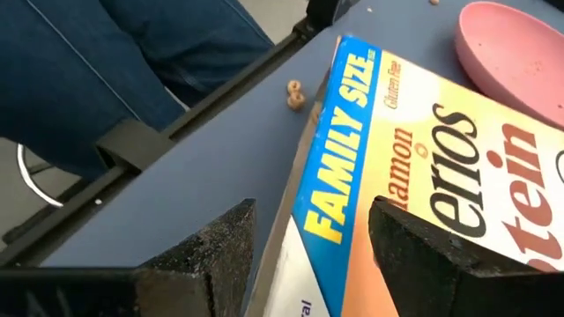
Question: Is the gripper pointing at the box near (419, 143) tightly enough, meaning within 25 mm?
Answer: Nope

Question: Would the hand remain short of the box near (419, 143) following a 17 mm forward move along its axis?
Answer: Yep

